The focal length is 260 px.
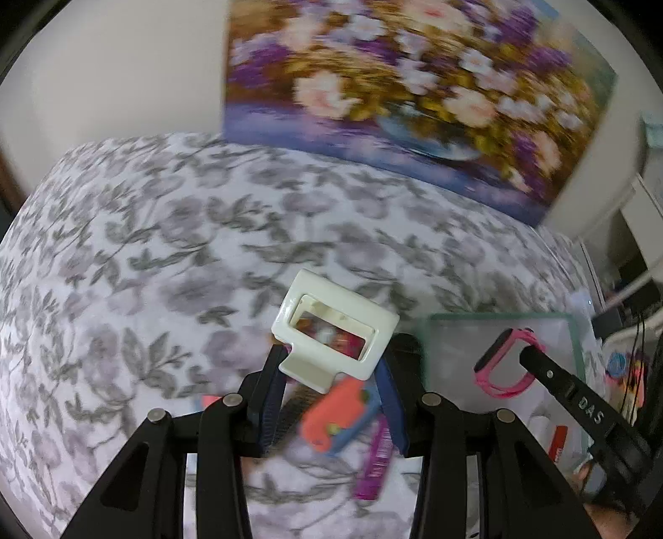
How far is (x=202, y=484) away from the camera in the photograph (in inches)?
1.43

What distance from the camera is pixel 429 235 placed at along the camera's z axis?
1.034 ft

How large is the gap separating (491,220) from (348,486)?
419mm

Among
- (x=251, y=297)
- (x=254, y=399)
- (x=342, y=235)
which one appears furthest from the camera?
(x=342, y=235)

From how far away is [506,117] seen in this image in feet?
0.865

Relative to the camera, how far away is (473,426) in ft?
0.196

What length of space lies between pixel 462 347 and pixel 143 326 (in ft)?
1.071

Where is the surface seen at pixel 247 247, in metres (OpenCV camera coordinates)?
(-0.089, -0.024, 0.262)

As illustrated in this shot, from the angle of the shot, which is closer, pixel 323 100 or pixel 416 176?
pixel 323 100

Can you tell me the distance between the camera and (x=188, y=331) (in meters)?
0.207

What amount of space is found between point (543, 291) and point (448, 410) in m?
0.384

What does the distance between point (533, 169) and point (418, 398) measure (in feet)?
1.456

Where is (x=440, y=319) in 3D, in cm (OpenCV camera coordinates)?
(10.7, 4.7, 23.2)

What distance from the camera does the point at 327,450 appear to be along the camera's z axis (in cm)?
16.0

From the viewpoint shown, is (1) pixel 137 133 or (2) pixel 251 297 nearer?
(2) pixel 251 297

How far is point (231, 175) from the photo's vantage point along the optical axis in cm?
31.7

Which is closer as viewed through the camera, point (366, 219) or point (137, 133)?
point (366, 219)

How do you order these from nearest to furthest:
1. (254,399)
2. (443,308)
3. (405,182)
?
1. (254,399)
2. (443,308)
3. (405,182)

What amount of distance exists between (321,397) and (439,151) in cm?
35.7

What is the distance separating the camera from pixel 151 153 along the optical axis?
1.078 feet

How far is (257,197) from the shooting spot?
0.991 feet

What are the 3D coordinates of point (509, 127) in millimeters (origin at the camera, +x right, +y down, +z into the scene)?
(264, -217, 274)

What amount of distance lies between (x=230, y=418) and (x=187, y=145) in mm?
431
